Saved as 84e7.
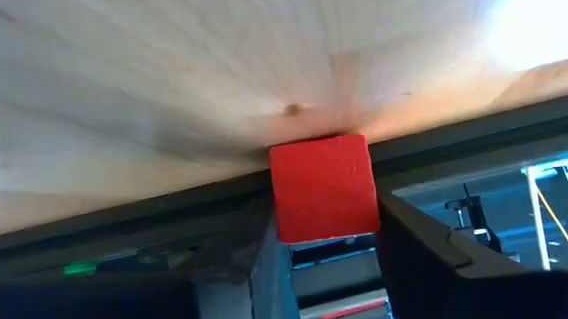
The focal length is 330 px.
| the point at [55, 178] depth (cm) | 9 |
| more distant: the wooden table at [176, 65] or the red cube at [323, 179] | red cube |
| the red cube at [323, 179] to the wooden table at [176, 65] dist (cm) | 6 |
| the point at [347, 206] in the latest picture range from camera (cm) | 9 |
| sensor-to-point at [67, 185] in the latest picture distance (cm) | 10 |
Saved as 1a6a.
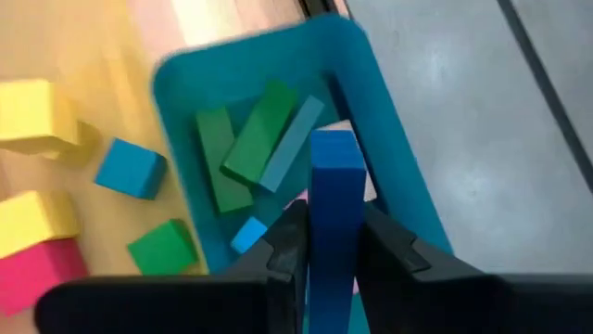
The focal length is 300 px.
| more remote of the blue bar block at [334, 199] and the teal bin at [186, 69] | teal bin |
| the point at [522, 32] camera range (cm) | 132 |
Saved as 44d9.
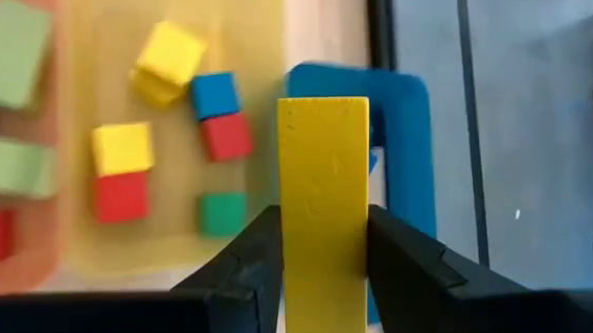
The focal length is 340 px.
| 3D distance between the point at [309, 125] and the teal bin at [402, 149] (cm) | 23 |
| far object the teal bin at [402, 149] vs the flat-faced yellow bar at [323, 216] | teal bin |
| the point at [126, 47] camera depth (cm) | 24 |
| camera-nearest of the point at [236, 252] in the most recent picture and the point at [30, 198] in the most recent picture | point at [236, 252] in the most recent picture |
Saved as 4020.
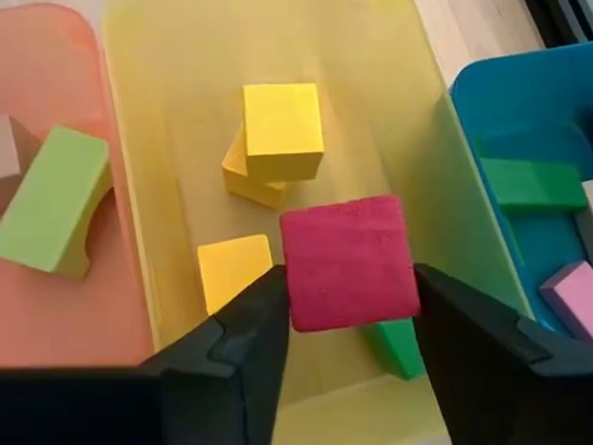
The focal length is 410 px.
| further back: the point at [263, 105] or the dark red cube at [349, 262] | point at [263, 105] |
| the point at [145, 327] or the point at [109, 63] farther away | point at [145, 327] |
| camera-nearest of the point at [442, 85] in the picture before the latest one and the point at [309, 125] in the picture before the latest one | point at [309, 125] in the picture before the latest one |
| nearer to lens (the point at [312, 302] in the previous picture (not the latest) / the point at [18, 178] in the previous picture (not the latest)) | point at [312, 302] in the previous picture (not the latest) |
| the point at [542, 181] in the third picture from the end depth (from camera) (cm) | 122 |
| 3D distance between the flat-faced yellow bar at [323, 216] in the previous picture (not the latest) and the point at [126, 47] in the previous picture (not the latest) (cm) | 22 |
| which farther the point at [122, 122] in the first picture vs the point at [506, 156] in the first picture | point at [506, 156] in the first picture |
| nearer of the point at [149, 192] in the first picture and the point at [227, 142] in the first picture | point at [227, 142] in the first picture |
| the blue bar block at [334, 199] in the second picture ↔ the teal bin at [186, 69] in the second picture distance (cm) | 14 |
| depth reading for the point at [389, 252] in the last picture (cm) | 9 |
